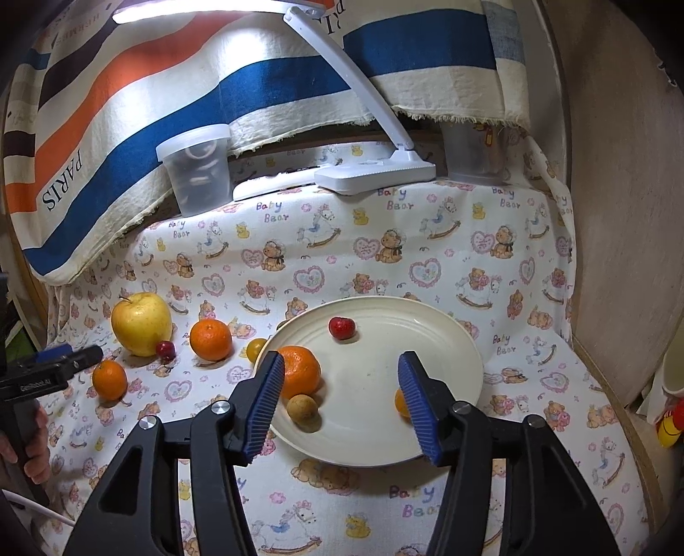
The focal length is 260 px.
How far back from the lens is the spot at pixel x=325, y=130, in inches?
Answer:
The depth is 13.2 inches.
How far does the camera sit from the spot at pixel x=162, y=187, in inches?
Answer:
Approximately 11.4 inches.
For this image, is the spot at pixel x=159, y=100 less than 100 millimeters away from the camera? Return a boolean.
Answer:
false
